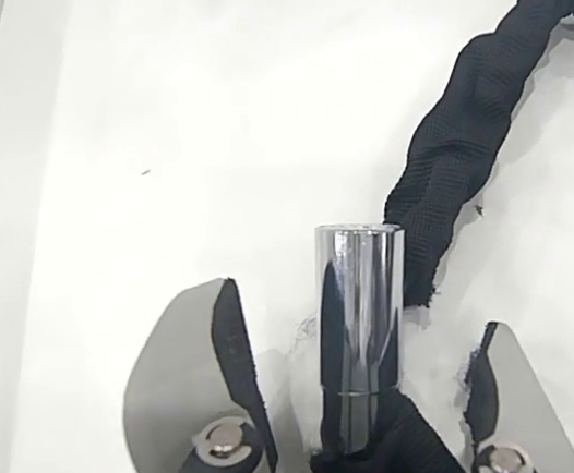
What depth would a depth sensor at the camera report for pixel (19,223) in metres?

0.189

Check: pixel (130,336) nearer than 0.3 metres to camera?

yep

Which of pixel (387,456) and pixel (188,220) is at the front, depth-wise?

pixel (387,456)

